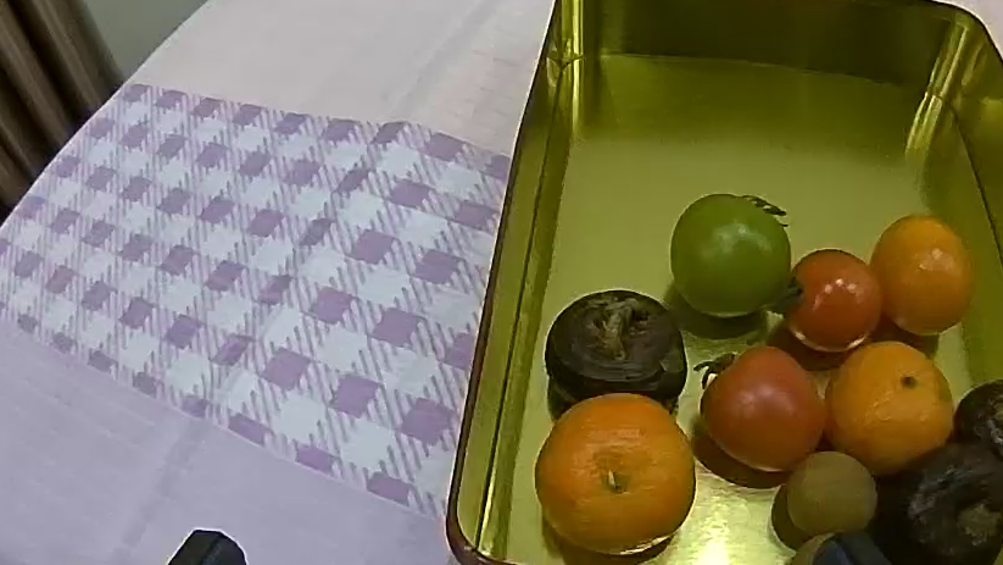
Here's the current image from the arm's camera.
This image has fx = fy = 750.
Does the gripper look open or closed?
It looks open.
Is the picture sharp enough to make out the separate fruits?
Yes, the image is a little soft and grainy, but each fruit can be made out.
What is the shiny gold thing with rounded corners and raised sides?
It is a metal tin or tray.
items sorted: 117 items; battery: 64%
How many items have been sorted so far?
117 items have been sorted so far.
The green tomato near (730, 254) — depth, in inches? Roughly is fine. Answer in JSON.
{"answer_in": 8}
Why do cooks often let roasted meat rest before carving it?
Resting helps the meat hold on to its juices when it is cut.
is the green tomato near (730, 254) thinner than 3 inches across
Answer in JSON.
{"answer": true}
